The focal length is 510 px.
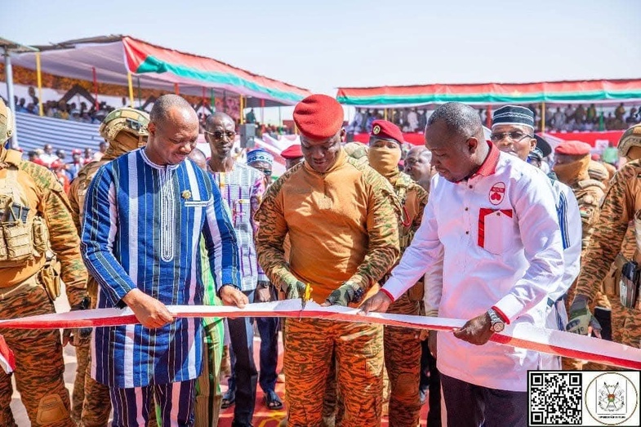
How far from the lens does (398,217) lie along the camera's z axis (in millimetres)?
3215

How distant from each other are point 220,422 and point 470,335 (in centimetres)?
276

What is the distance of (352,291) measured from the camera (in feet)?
8.97

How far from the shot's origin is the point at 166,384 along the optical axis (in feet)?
9.06

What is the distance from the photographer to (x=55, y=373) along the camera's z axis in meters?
3.16

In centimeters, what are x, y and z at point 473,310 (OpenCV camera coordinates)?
(73, 47, 247)

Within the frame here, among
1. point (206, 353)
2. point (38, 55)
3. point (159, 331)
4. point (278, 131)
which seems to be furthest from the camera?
point (278, 131)

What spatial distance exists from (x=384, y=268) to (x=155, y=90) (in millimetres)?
25616

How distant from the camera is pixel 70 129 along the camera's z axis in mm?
14922

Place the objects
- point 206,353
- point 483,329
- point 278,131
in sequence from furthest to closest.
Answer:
point 278,131
point 206,353
point 483,329

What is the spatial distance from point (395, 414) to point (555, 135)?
71.3 ft

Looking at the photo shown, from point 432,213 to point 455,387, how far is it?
0.90 metres

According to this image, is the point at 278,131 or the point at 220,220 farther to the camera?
the point at 278,131

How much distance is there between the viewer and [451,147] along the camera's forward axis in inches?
91.2

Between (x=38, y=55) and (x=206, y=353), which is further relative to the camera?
(x=38, y=55)

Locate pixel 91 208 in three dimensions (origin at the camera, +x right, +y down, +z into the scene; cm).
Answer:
(-115, -2, 258)

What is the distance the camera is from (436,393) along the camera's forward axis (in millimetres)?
3857

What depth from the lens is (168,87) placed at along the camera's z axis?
22781mm

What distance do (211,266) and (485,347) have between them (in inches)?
59.8

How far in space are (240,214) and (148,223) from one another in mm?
1735

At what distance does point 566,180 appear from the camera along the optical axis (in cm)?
541

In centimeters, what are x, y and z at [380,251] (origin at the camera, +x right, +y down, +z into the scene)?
(34, 22, 290)
